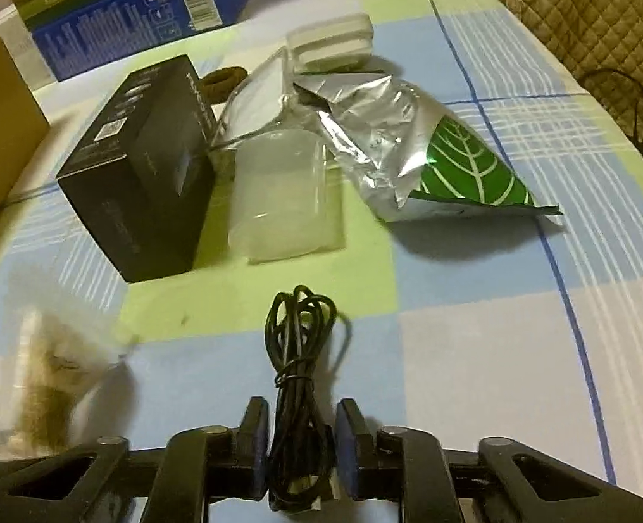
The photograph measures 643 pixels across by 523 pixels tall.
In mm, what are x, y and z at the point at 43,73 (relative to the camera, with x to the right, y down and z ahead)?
(-403, -285, 571)

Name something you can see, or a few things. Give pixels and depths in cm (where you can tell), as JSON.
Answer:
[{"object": "green leaf", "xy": [471, 166], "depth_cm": 21.7}, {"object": "clear plastic container", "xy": [283, 201]}, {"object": "black box", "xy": [144, 175], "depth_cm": 21.3}, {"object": "coiled black cable", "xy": [302, 340]}]

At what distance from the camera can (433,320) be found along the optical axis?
200 millimetres

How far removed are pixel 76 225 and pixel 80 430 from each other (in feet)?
0.576

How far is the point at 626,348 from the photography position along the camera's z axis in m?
0.167

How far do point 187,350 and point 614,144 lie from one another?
27.9 cm

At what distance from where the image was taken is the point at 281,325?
197mm

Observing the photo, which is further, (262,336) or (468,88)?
(468,88)

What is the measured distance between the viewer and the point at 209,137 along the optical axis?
0.982 feet

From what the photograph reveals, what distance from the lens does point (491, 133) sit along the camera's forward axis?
0.926 ft

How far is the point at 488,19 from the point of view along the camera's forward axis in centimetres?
40.1

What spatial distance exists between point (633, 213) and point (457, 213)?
0.347 ft

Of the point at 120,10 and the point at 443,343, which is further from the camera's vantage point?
the point at 120,10

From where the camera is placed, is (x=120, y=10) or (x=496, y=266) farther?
(x=120, y=10)

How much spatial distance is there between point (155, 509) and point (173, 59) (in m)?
0.287

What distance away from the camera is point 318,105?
280 mm

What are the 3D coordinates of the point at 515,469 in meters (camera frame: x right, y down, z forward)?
(0.036, 0.037, 0.075)

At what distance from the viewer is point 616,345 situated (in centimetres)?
16.9
